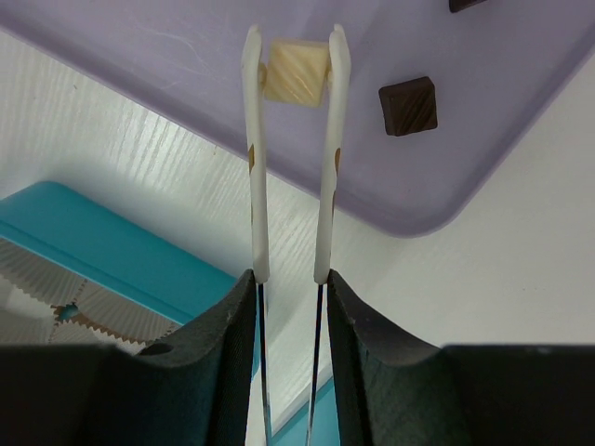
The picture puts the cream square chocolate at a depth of 5.1 inches.
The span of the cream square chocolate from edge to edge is 1.0 inches.
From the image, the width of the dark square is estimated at 1.0 inches.
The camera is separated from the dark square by 7.3 inches.
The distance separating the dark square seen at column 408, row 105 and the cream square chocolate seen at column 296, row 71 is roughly 3.1 inches.
